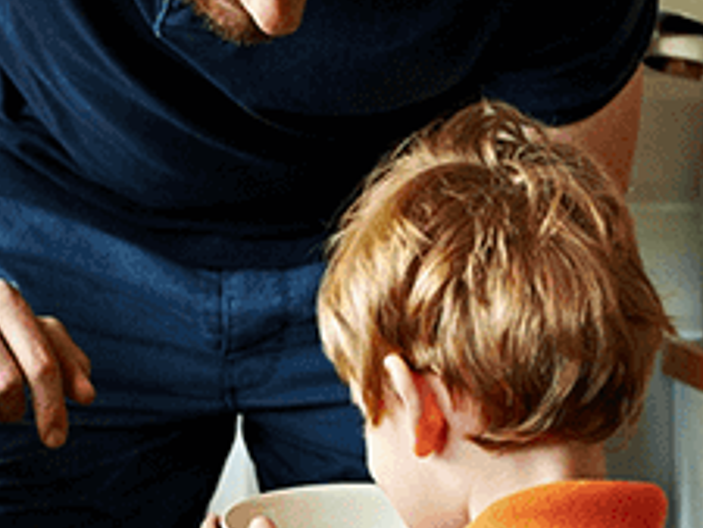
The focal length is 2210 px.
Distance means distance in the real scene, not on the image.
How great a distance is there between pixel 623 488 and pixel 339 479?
0.57m

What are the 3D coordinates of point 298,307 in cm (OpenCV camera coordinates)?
(-4, 3, 173)

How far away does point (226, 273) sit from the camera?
1.73 m

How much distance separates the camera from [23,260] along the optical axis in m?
1.73

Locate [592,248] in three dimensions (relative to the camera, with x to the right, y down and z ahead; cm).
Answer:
(14, -1, 130)

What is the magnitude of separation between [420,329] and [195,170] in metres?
0.41

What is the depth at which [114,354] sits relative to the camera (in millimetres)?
1728

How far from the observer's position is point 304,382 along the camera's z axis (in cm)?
175

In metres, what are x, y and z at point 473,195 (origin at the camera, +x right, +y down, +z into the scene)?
(0.07, -0.04, 1.31)

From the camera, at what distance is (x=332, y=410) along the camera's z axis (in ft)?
5.75

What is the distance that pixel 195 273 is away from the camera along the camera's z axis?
1.73 meters

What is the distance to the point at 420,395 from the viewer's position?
1.30 m

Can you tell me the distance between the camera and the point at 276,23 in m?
1.29

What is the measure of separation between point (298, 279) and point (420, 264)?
0.44 metres

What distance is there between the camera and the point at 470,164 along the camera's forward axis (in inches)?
52.4
